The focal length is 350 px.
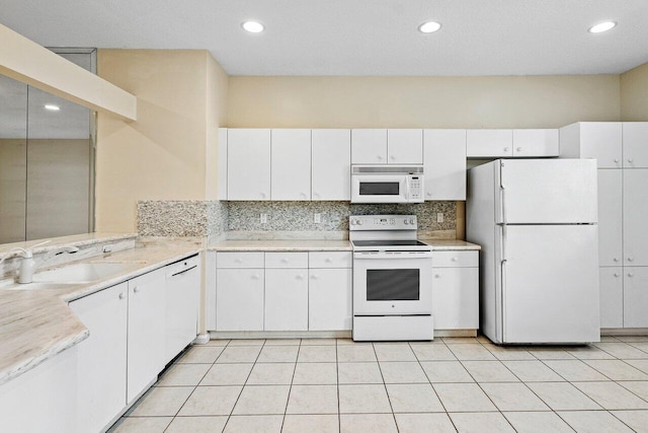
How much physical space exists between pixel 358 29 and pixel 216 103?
5.02ft

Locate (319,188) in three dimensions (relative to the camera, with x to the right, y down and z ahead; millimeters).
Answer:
(-46, -286, 3570)

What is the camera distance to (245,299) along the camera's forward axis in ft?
10.7

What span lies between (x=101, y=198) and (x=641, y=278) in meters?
5.05

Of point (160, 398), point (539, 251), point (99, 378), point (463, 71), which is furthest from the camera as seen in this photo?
point (463, 71)

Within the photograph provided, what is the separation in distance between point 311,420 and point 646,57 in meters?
4.38

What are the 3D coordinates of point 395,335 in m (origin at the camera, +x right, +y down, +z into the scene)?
(0.65, 1.08, 3.22)

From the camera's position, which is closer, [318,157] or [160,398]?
[160,398]

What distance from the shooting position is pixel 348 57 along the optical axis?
11.1 ft

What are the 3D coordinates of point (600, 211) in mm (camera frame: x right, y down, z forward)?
(2576, -47, 3295)

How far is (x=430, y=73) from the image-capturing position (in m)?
3.79

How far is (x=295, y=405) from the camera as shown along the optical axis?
2205 millimetres

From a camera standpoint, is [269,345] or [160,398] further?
[269,345]

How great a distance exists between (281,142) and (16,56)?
203cm

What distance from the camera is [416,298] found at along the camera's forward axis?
3262 millimetres

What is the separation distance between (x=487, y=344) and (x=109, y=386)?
9.66 ft

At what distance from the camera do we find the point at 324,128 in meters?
3.85

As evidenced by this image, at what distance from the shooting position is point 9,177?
3064 mm

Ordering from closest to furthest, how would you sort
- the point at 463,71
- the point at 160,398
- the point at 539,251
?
the point at 160,398 → the point at 539,251 → the point at 463,71

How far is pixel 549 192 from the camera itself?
3.04 metres

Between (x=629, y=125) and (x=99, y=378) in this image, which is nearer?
(x=99, y=378)

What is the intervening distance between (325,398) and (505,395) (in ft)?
3.85

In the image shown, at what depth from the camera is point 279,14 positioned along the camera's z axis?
2650 millimetres
